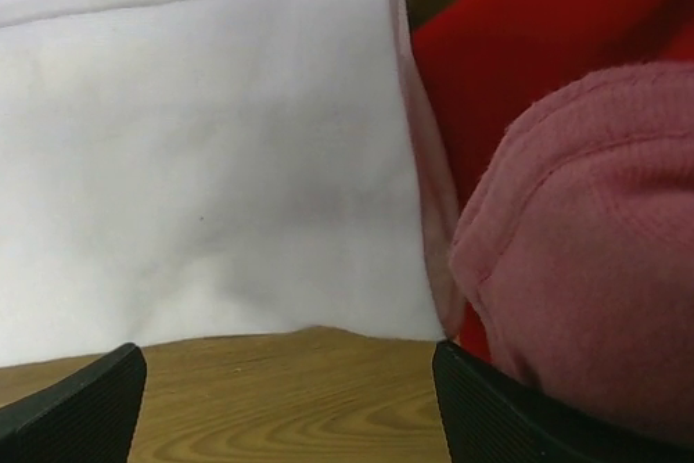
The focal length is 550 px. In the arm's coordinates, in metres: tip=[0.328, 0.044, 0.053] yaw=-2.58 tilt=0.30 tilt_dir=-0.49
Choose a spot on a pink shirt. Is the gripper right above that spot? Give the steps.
Pink shirt: at (608, 252)
Where the gripper would land: (306, 275)
Error right in the picture ≈ 0.063 m
Error up in the picture ≈ 0.051 m
Picture right, in the arm's axes = (cos(yaw), sin(yaw)) = (cos(-2.58), sin(-2.58)) = (-0.846, -0.533)
Picture up, in the arm's axes = (-sin(yaw), cos(yaw)) = (0.533, -0.846)
Move = error right × picture right + error up × picture up = 0.063 × (-0.846, -0.533) + 0.051 × (0.533, -0.846) = (-0.026, -0.077) m
New position = tip + move = (0.328, 0.044) + (-0.026, -0.077) = (0.302, -0.033) m
Length of the move = √((-0.026)² + (-0.077)²) = 0.081 m
Lined up (within 0.02 m)? 0.081 ≥ 0.02, so no
